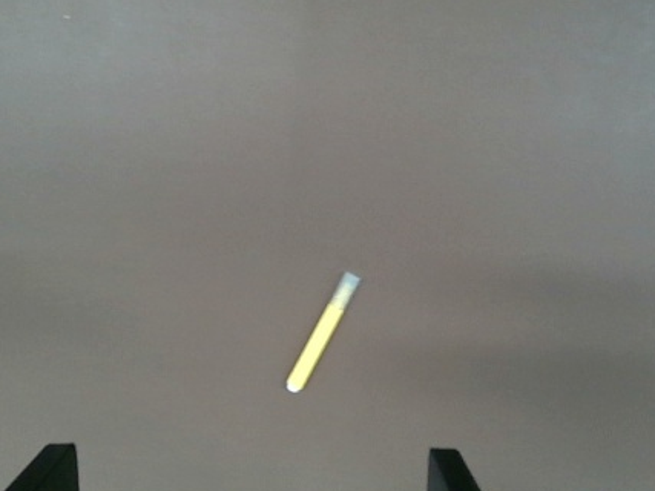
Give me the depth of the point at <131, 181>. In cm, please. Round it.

56 cm.

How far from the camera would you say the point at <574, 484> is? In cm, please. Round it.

61 cm.

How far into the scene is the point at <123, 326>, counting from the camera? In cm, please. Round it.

59 cm.

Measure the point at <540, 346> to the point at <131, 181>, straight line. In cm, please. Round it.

42 cm.

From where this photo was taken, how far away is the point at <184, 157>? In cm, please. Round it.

55 cm.

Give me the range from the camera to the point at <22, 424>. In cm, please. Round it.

61 cm.

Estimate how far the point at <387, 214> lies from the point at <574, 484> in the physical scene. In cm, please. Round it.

34 cm.

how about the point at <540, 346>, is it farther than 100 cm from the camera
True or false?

False.

